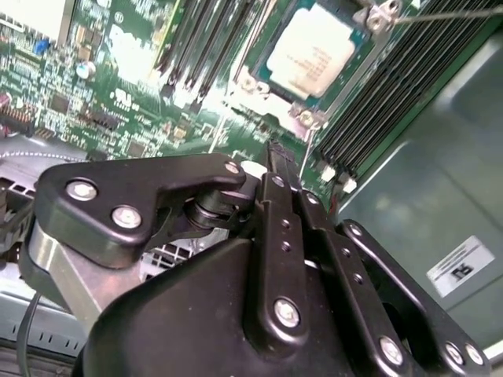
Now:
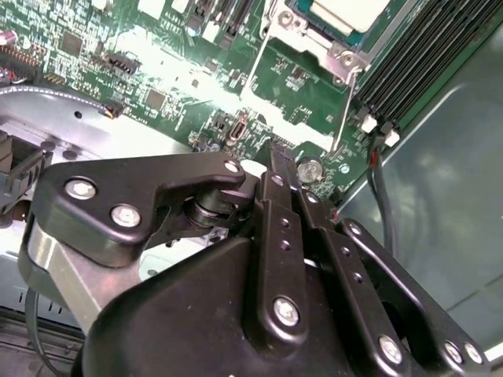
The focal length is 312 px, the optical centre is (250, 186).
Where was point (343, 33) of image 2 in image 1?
[300, 97]
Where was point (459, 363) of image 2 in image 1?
on the gripper
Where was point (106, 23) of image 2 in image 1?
[90, 87]
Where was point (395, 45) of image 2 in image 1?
[349, 105]
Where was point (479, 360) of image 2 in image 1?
on the gripper
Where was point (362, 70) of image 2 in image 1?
[320, 127]
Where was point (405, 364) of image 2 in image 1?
on the gripper
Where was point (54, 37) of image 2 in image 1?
[44, 98]
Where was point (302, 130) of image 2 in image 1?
hidden
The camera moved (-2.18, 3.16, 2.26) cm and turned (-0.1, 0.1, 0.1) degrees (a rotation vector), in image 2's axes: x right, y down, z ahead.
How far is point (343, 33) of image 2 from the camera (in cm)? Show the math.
In image 1: (300, 97)
Lens distortion: small
With the camera's turn undone = (300, 97) rotated by (0.1, -0.1, -0.1) degrees = (299, 96)
Disparity in y = 96 − 33 = 63 px
Pixels from centre = 96 − 186 = -90 px
Depth = (focal length × move down − pixels from centre × move ahead) / disparity = (312 × 3.16 − (-90) × 2.26) / 63 = (985.92 − (-203.4)) / 63 = 1189.32 / 63 = 18.9 cm
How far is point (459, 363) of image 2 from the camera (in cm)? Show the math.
In image 1: it moves with the camera, so can't triangulate
Depth ≈ 8.0 cm
